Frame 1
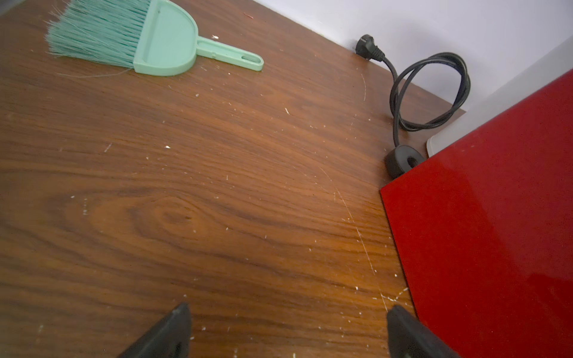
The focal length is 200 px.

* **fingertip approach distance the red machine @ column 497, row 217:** 0.062 meters.
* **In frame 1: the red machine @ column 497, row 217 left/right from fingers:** Right by 0.157 meters.
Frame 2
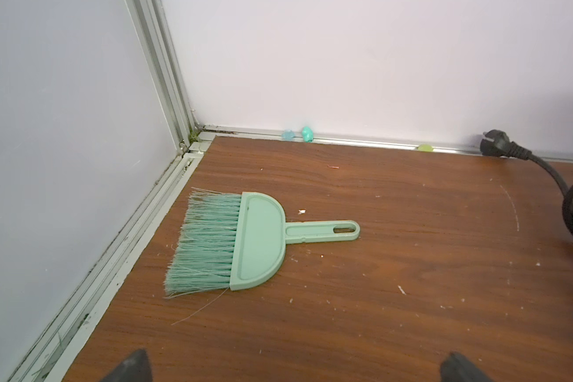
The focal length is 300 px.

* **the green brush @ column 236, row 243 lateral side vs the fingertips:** Left.
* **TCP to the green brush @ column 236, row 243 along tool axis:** 0.178 meters.
